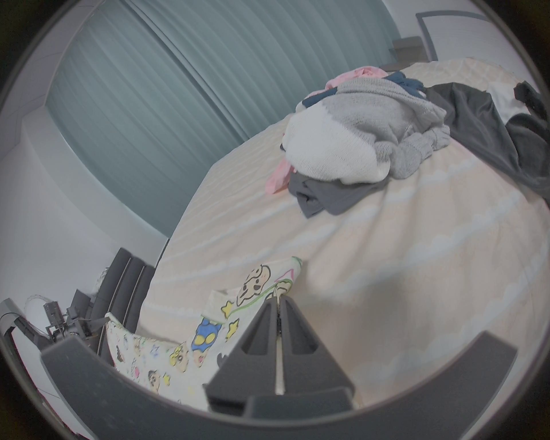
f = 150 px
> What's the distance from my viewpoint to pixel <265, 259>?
Approximately 19.2 centimetres
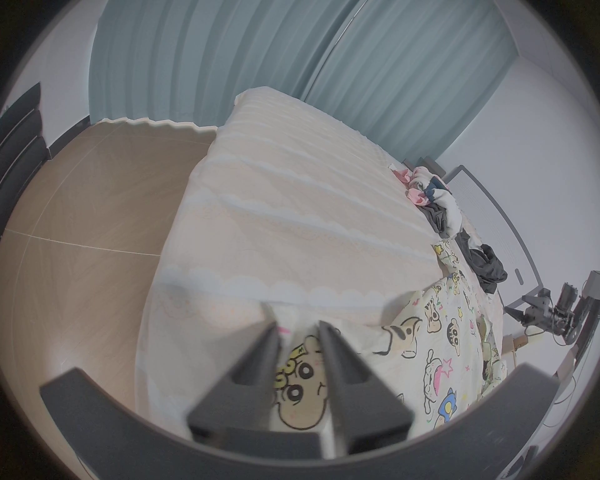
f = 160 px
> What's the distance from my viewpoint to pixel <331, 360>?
Approximately 6.2 centimetres
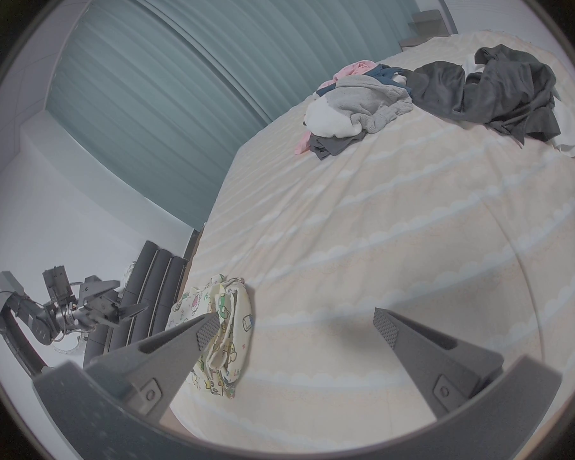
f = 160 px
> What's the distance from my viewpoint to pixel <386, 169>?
Approximately 23.6 centimetres
